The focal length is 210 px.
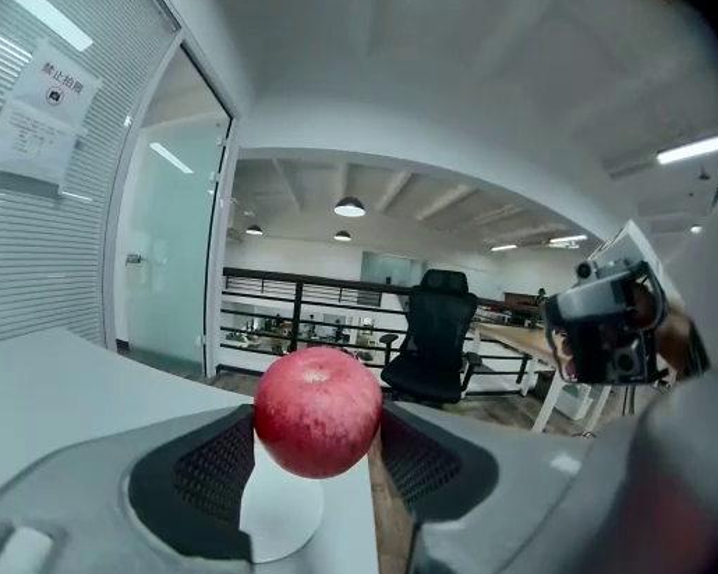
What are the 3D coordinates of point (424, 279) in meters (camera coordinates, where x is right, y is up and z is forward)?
(0.533, 0.065, 1.713)

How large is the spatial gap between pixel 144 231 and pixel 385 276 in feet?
20.94

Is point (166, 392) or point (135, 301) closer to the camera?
point (166, 392)

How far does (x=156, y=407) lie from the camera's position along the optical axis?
222mm

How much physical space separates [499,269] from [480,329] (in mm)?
6819

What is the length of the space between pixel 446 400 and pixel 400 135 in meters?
2.25

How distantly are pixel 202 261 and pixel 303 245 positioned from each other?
5.29 meters

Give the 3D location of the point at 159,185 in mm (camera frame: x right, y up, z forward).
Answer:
(-1724, 960, 1293)

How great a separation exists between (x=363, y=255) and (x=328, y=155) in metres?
5.07

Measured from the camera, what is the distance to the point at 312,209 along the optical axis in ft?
21.11

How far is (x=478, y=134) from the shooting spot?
6.451ft

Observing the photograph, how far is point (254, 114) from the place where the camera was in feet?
5.34

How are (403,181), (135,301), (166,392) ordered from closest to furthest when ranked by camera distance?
(166,392), (135,301), (403,181)

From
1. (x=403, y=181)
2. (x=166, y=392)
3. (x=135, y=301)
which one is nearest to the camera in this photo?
(x=166, y=392)

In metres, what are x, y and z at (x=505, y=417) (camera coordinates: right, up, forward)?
(1.417, -1.175, 1.613)

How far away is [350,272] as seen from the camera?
687.6 cm

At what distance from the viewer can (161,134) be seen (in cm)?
122.2

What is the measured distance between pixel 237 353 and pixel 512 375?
3.31 meters

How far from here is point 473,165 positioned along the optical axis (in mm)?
1967

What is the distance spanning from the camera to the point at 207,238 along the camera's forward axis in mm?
1430

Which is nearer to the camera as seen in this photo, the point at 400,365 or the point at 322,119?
the point at 400,365

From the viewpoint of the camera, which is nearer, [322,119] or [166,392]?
[166,392]

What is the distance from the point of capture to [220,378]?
5.062ft
